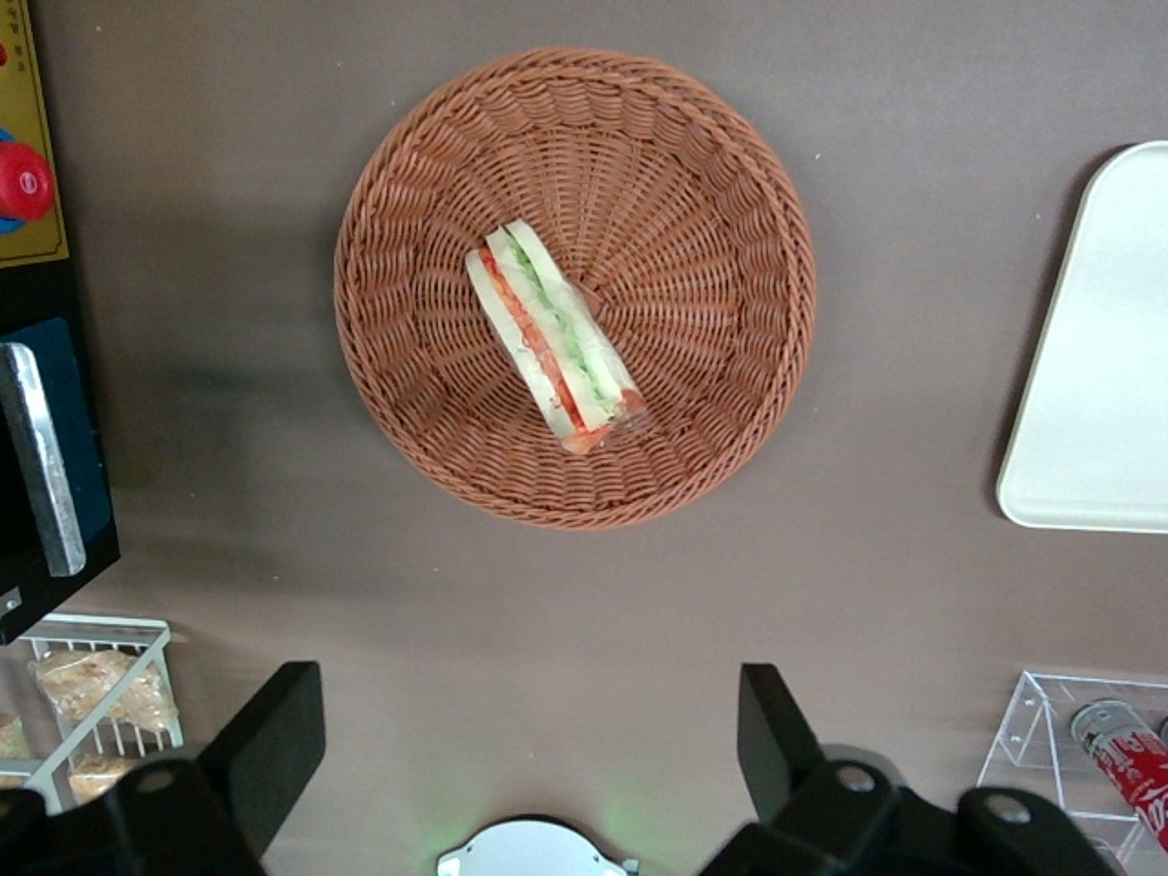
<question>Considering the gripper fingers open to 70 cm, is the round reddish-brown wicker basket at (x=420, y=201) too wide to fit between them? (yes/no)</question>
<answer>no</answer>
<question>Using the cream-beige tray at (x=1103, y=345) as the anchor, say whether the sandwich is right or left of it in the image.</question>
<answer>left</answer>
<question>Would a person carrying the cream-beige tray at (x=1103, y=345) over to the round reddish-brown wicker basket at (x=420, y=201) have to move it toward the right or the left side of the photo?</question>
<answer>left</answer>
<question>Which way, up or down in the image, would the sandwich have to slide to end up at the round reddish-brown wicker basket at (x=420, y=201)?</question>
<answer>up</answer>
